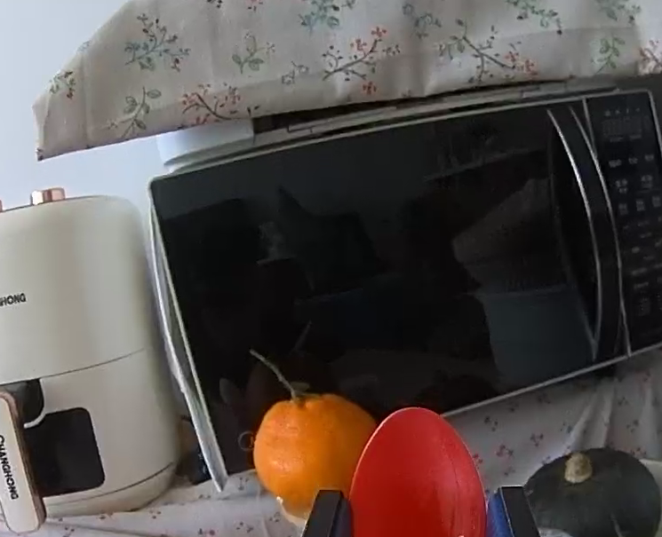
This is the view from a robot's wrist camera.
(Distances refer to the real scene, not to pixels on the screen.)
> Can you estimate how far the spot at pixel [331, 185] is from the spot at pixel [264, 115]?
7.7 centimeters
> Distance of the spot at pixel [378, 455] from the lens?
11.9 centimeters
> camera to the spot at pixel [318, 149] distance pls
50.7 centimeters
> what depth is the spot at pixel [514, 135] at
53.3 centimeters
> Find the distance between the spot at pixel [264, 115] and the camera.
47.6 centimeters
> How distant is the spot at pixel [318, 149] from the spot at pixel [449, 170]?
10.8 centimeters
